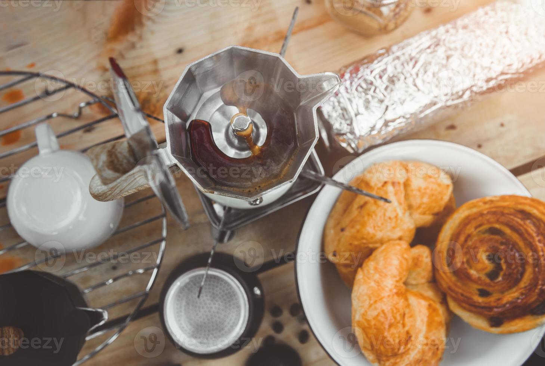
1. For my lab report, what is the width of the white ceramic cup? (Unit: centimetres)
6.9 centimetres.
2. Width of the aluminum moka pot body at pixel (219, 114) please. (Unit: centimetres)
10.9 centimetres.
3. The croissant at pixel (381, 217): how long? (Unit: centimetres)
10.3 centimetres.
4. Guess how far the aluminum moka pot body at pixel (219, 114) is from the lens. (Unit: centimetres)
28.7 centimetres.
